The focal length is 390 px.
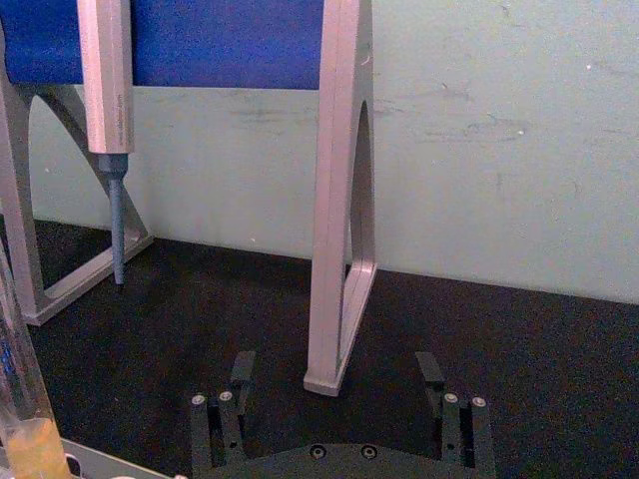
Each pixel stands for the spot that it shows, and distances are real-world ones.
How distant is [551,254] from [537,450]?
19.5cm

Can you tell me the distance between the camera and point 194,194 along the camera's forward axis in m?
0.461

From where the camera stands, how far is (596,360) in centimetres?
30.7

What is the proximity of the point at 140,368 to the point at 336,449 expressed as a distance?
26.1cm

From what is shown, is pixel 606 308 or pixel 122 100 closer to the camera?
pixel 122 100

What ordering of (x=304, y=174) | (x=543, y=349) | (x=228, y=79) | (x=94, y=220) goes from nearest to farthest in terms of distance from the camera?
(x=228, y=79) < (x=543, y=349) < (x=304, y=174) < (x=94, y=220)

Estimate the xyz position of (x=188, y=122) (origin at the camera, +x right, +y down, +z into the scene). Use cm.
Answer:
(-13.8, -12.6, 41.9)

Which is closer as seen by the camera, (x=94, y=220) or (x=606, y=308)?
(x=606, y=308)

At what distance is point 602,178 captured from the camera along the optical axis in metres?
0.332

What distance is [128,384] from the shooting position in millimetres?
299

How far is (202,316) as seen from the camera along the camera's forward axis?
1.203 ft

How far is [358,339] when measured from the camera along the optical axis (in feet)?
1.098

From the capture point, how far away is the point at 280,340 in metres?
0.337

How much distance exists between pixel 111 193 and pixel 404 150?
250 millimetres

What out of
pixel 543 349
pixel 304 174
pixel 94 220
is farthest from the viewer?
pixel 94 220

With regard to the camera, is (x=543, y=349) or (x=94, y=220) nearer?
(x=543, y=349)

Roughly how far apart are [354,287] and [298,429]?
0.148 m

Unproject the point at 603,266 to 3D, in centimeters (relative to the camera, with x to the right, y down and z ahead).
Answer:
(26.8, 2.6, 36.5)

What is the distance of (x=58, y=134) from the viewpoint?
47.9cm

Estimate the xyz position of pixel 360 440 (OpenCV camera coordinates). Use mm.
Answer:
(29, 132, 257)

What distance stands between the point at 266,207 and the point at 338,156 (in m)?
0.218

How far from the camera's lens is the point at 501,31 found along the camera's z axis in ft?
0.992

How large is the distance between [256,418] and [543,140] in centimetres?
32.0
